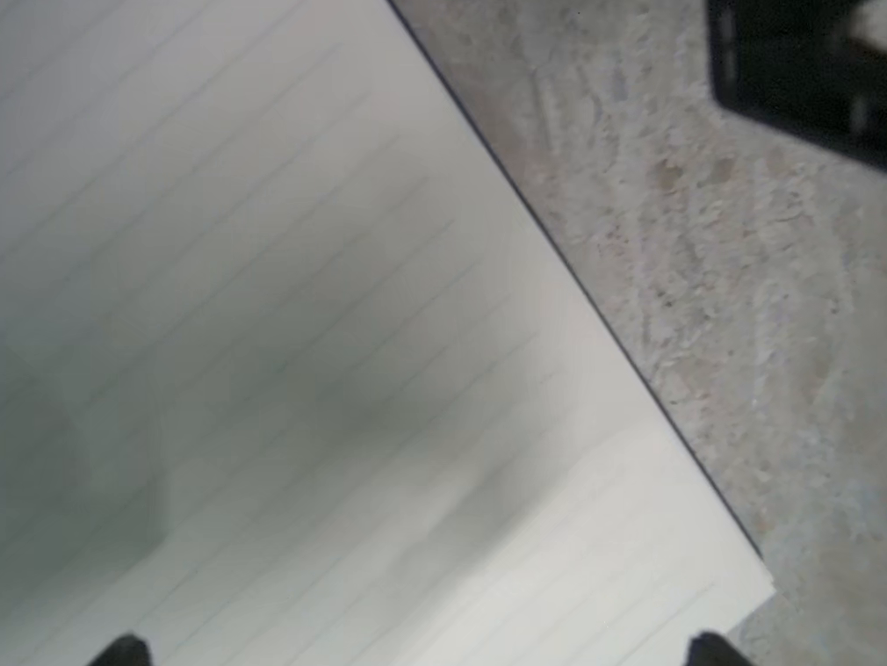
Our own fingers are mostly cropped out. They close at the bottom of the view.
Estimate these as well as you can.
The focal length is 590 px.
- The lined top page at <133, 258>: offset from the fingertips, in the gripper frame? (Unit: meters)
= left 0.055 / up 0.046 / forward 0.046
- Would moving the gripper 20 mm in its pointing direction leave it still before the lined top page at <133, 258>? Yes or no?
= Yes.
